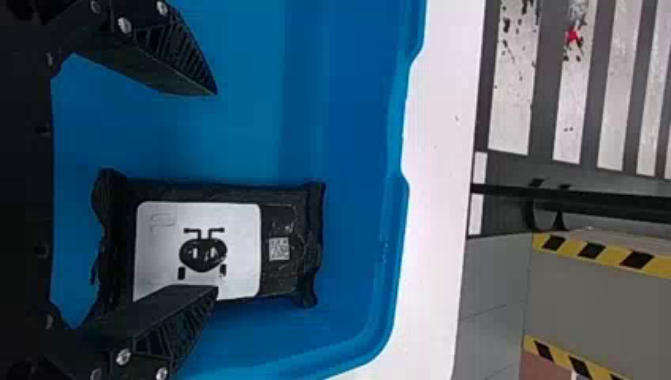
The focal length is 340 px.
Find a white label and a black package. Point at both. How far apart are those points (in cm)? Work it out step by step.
White label: pixel (185, 231), depth ≈ 18.5 cm
Black package: pixel (227, 236), depth ≈ 19.8 cm
Gap across the image ≈ 1.9 cm
Depth gap = 19.8 - 18.5 = 1.3 cm
Straight-line distance = √(gap across the image² + depth gap²) = √(1.9² + 1.3²) = 2.3 cm
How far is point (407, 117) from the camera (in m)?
0.327
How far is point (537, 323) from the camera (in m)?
2.044
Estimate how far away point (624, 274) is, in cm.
170.2
